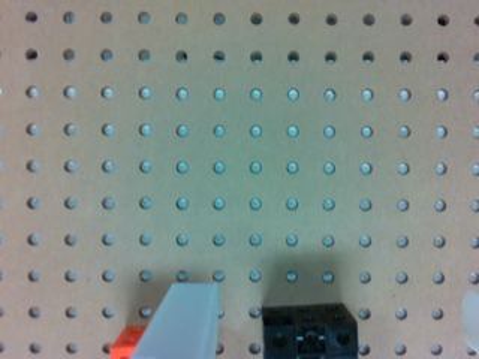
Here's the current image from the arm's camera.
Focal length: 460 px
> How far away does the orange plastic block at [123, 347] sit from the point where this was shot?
Around 28.4 centimetres
